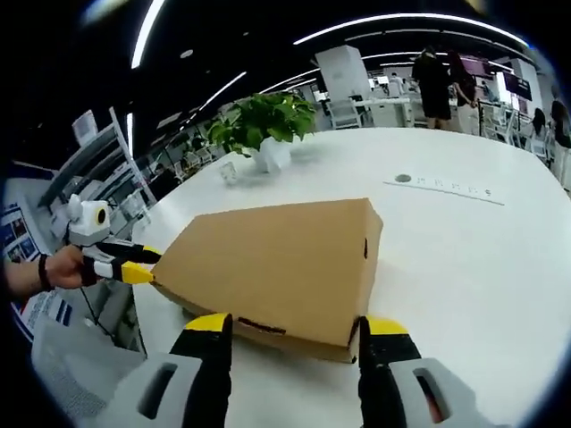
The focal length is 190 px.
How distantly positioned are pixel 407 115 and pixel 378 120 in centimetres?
54.0

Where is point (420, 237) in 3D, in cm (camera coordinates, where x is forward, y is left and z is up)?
(22.3, -19.6, -3.0)

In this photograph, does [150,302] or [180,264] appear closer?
[180,264]

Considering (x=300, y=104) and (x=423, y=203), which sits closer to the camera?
(x=423, y=203)

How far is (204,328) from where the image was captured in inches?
3.17

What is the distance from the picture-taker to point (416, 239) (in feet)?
0.729

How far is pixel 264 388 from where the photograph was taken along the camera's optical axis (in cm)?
13.1

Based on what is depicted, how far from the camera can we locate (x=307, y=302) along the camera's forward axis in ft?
0.355

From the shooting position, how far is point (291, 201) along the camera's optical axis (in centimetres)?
43.8

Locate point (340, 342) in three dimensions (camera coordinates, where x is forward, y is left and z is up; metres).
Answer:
(0.079, -0.028, -0.067)

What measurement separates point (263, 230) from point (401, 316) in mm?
175

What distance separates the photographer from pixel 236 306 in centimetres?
12.6

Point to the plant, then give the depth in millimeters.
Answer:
[268,124], 557 millimeters

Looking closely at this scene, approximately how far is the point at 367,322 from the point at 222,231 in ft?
0.621

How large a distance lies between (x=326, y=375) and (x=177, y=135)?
6512mm

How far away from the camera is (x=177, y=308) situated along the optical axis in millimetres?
268

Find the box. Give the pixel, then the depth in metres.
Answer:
(276,263), 0.148 metres

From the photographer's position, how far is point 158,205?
1.162 m

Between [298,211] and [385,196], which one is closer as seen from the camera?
[298,211]
